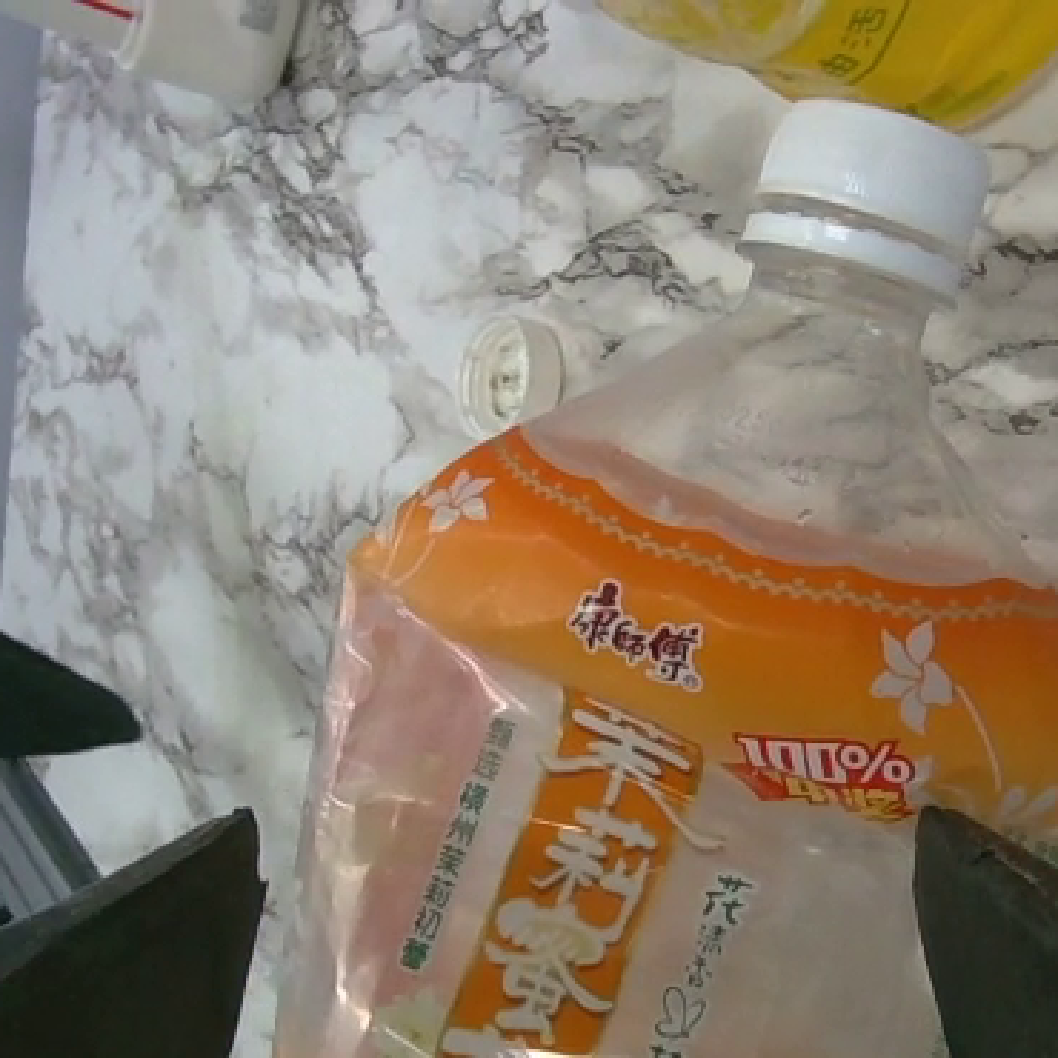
- How far does the cap at pixel [910, 184] extend at its longest?
A. 0.028 m
B. 0.017 m
- A
